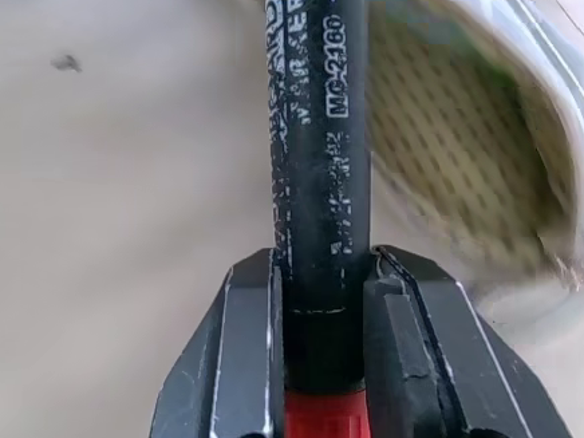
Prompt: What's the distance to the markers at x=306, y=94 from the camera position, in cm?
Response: 8.4 centimetres

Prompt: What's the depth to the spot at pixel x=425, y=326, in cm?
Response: 7.1 centimetres

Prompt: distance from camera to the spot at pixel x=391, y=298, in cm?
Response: 7.7 centimetres

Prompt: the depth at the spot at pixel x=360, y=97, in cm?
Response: 8.7 centimetres

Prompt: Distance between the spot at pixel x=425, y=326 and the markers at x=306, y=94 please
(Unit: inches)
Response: 1.6 inches

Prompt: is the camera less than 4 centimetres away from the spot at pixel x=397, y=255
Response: no

